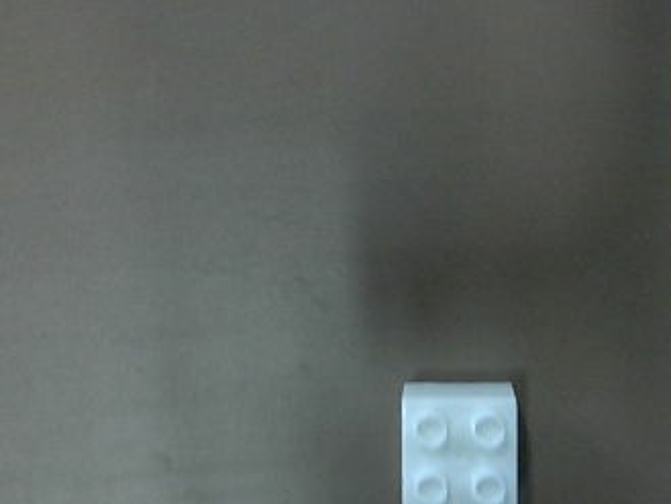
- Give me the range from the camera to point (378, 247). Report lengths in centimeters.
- Roughly 27.0 centimeters.
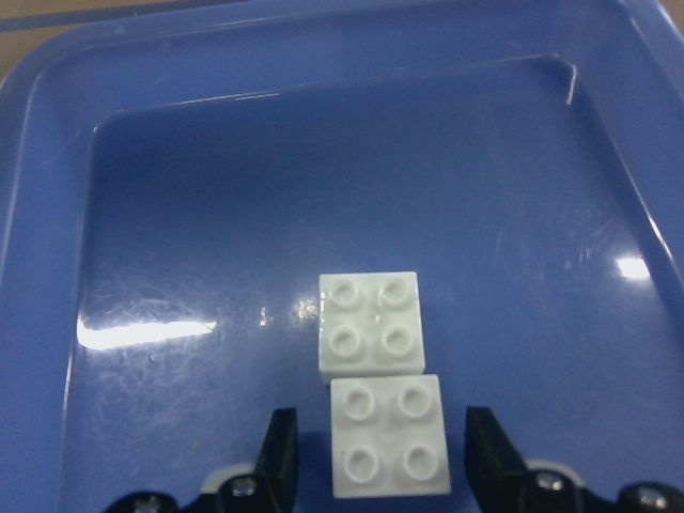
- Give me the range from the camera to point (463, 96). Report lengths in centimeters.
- Roughly 22.0 centimeters.
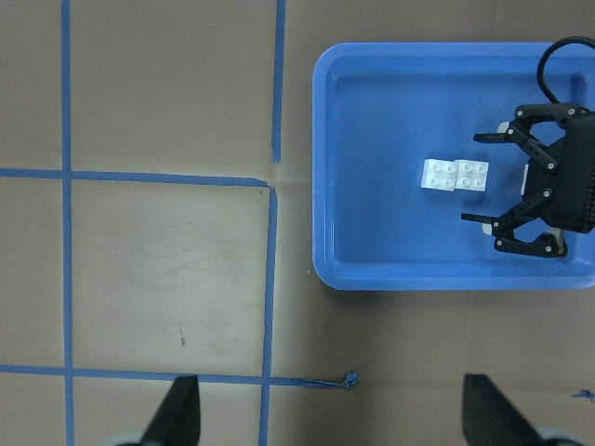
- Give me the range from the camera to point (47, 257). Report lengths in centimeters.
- Roughly 51.0 centimeters.
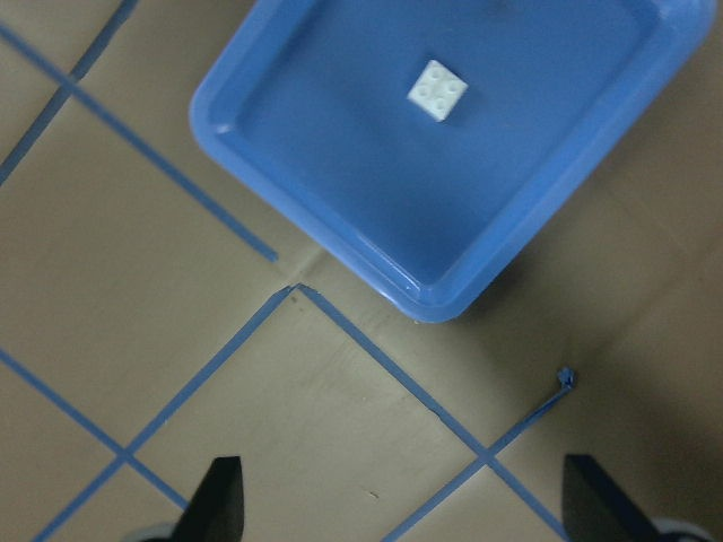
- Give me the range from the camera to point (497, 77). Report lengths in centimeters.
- Roughly 41.3 centimeters.
